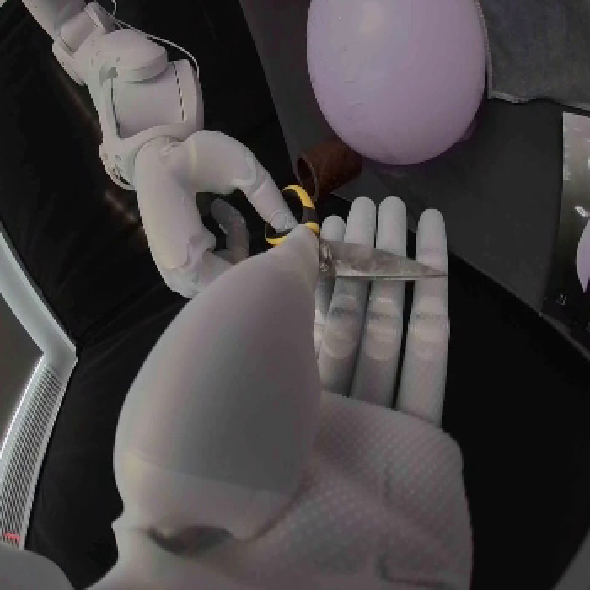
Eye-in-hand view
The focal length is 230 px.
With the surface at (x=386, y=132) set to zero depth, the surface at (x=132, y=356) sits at 0.827 meters.
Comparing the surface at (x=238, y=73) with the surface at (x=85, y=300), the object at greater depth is the surface at (x=85, y=300).
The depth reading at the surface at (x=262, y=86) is 0.988 meters.
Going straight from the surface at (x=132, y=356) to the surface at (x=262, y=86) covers 1.334 meters.
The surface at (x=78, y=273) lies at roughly 1.002 meters from the camera.
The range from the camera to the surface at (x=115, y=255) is 1.074 meters.
